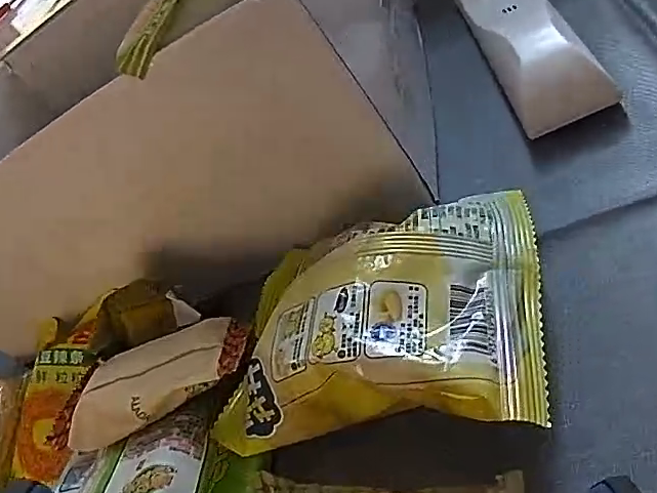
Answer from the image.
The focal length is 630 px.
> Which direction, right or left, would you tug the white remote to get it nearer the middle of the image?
left
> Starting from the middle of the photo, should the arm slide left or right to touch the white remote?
right
